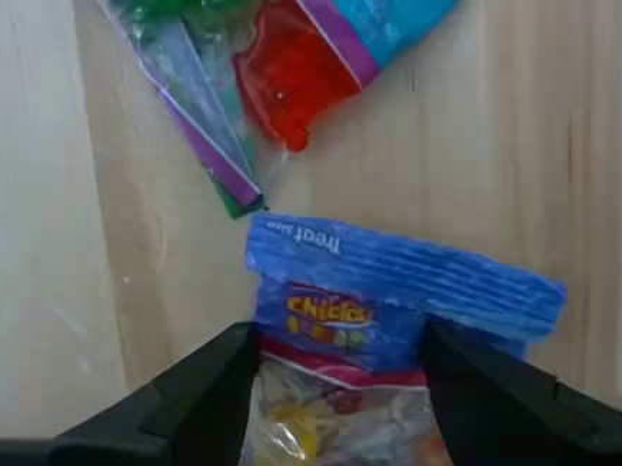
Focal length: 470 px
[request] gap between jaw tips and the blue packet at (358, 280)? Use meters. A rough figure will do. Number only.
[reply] 0.02
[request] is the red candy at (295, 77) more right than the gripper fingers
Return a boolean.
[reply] false
